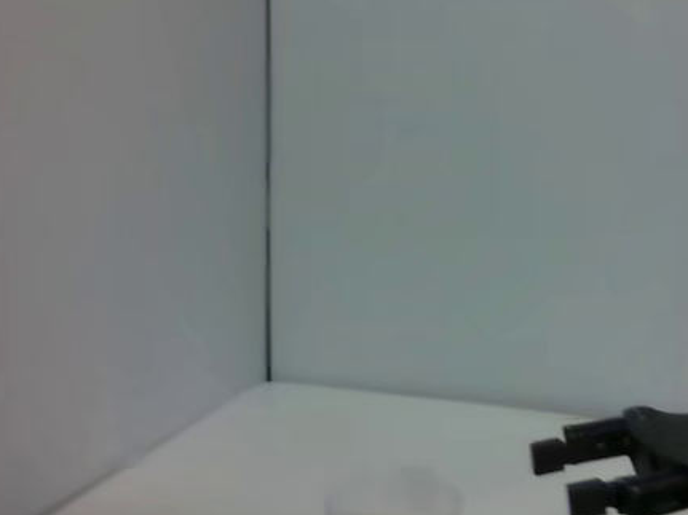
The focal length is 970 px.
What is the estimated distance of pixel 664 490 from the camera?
504 millimetres

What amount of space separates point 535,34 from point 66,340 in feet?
1.506

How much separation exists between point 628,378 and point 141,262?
0.429 metres

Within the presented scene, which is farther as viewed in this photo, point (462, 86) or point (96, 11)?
point (462, 86)

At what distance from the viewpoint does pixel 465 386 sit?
905 mm

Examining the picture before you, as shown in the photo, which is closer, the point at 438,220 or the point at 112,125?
the point at 112,125

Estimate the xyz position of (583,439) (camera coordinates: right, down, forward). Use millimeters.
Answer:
(135, 102, 552)

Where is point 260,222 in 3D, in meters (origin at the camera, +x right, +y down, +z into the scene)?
(-0.080, -0.034, 0.931)

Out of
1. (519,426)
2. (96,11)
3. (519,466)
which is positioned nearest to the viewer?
(96,11)

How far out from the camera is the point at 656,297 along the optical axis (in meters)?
0.832

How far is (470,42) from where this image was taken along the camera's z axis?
84.7 cm

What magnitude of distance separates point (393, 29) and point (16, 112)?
14.93 inches

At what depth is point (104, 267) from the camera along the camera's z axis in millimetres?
701

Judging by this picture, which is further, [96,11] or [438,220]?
[438,220]

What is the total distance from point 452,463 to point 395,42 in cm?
37.3

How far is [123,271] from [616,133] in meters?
0.420

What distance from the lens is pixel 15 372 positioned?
62.4cm

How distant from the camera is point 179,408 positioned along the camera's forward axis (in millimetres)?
818

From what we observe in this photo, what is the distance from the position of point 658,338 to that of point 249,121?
0.408 meters

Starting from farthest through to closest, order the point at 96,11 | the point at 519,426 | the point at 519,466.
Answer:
the point at 519,426, the point at 519,466, the point at 96,11

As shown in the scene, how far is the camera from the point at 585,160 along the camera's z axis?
0.832 m

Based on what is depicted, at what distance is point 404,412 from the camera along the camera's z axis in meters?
0.873

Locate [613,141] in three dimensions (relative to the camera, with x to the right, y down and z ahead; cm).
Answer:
(22.7, -9.8, 82.1)
